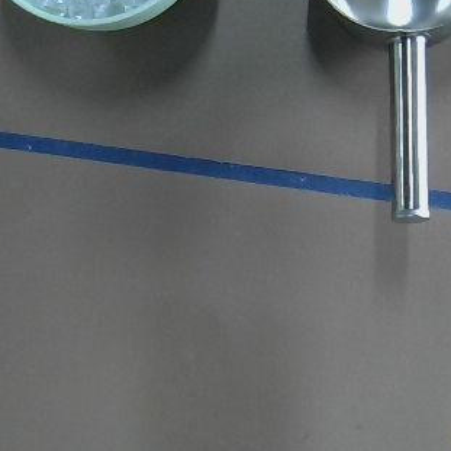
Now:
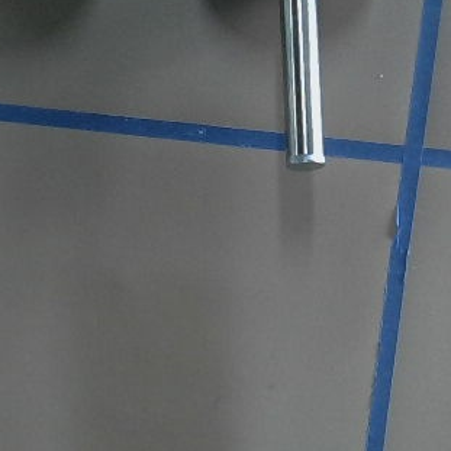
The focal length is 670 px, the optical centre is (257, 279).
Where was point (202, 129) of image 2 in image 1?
[303, 177]
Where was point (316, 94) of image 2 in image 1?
[423, 152]
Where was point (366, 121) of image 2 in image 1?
out of view
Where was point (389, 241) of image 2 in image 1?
out of view
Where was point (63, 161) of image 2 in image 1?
[169, 203]
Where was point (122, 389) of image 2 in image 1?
[215, 422]
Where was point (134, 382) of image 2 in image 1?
[227, 415]
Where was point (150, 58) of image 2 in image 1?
[256, 109]
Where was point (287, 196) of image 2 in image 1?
[383, 244]
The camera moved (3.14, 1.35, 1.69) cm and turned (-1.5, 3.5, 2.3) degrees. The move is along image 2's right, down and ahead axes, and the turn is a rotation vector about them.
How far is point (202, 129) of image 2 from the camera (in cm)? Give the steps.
Match in image 1: (303, 177)
Lens distortion: small
Corrected for the turn = (303, 177) rotated by (1.5, -3.5, -2.3) degrees = (258, 158)
Parallax in x = 258 - 202 = 56 px
Pixels from centre = 258 - 257 = 1 px
Depth = (focal length * move right - pixels from centre * move ahead) / parallax = (670 * 3.14 - 1 * 1.69) / 56 = (2103.8 - 1.69) / 56 = 2102.11 / 56 = 37.5 cm
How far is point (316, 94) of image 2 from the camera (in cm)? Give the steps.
Match in image 1: (423, 152)
Lens distortion: small
Corrected for the turn = (423, 152) rotated by (1.5, -3.5, -2.3) degrees = (375, 130)
Parallax in x = 375 - 316 = 59 px
Pixels from centre = 375 - 257 = 118 px
Depth = (focal length * move right - pixels from centre * move ahead) / parallax = (670 * 3.14 - 118 * 1.69) / 59 = (2103.8 - 199.42) / 59 = 1904.38 / 59 = 32.3 cm
